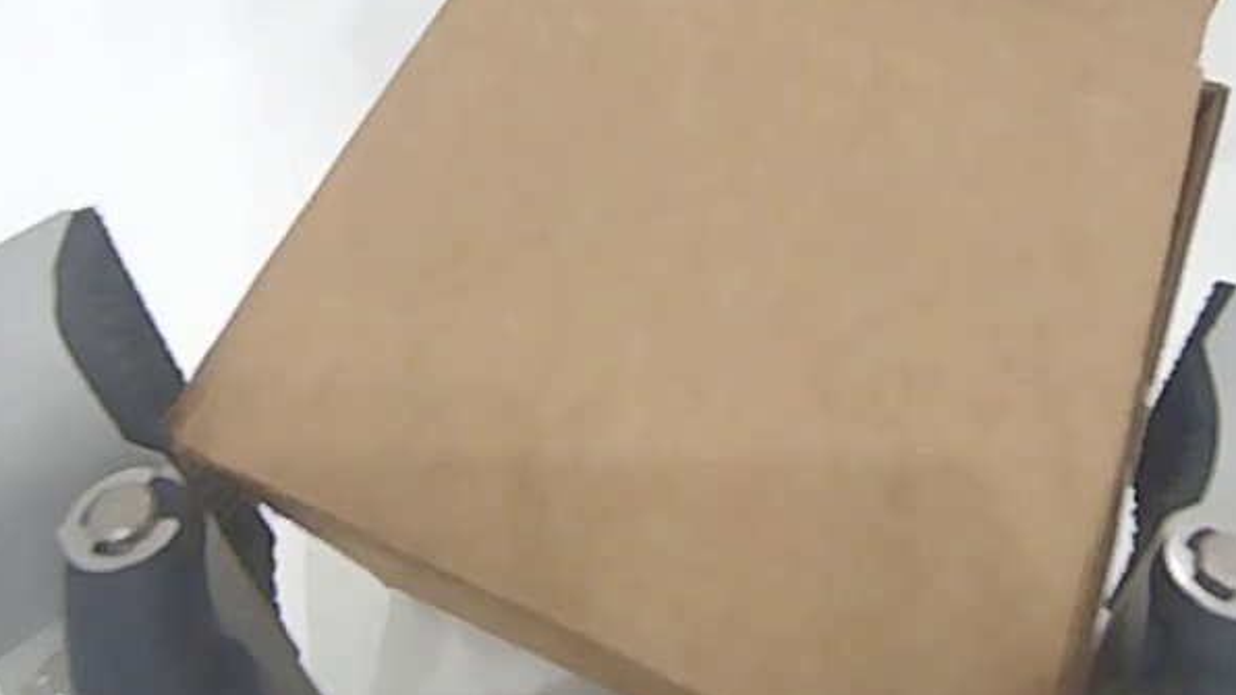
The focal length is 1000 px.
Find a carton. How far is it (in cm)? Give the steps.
Location: (710, 293)
Endpoints: (335, 164), (1137, 421)
Size in the image = sqrt((1137 - 335)^2 + (421 - 164)^2) = 842 px
Physical size: about 9.0 cm
Depth = focal length * physical size / size in the image = 1000 * 9.0 / 842 = 10.7 cm
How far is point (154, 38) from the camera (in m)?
0.209
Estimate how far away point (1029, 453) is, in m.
0.100
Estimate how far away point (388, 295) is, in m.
0.096
